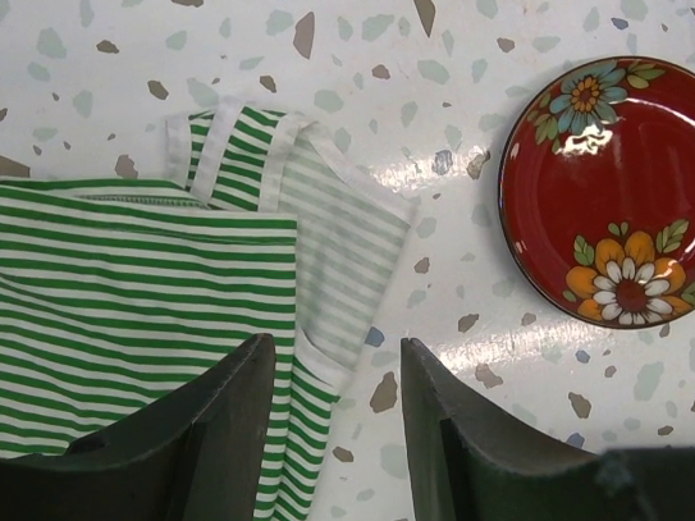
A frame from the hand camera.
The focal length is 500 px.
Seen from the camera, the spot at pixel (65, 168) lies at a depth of 30.0 centimeters.
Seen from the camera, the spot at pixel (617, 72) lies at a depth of 28.6 centimeters.
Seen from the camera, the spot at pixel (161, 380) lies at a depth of 28.6 centimeters.
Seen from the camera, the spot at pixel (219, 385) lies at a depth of 10.1 centimeters.
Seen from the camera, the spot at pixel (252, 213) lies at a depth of 27.3 centimeters.
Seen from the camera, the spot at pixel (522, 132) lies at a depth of 28.5 centimeters.
